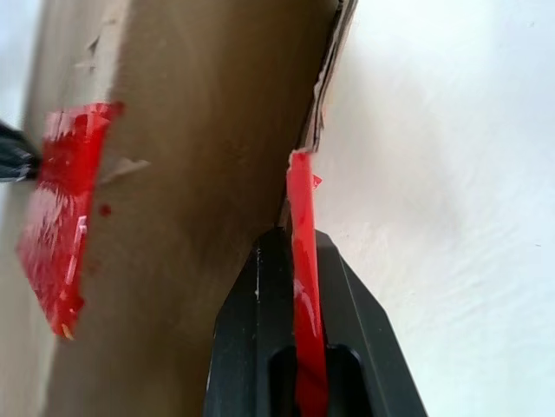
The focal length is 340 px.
Q1. If I'm looking through this camera, how far away is the spot at (501,133)? Answer in a sentence.
A1. From the lens, the spot at (501,133) is about 13.5 cm away.

Q2. Taking 20 cm as the threshold, is the spot at (442,95) beyond it from the camera?
A2. No.

Q3. Which object lies further away from the lens, the spot at (336,256) or the spot at (465,187)? Answer in a sentence.
A3. Of the spot at (336,256) and the spot at (465,187), the one farther from the camera is the spot at (465,187).

Q4. Could you estimate how far the spot at (304,349) is from the camera? Answer in a sentence.
A4. The estimated depth of the spot at (304,349) from the camera is 5.8 cm.

